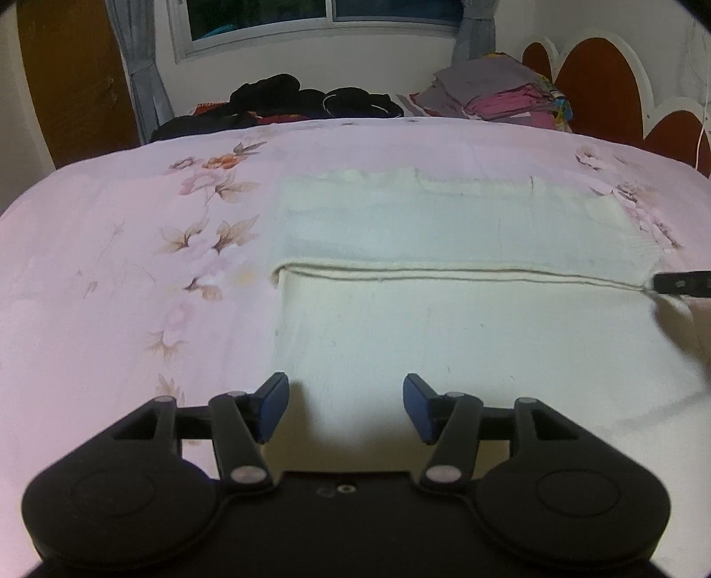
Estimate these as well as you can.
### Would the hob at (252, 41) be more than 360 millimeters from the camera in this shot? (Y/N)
Not in frame.

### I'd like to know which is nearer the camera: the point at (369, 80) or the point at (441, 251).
point at (441, 251)

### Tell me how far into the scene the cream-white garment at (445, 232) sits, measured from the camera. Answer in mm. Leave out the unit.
263

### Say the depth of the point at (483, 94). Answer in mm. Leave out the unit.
1131

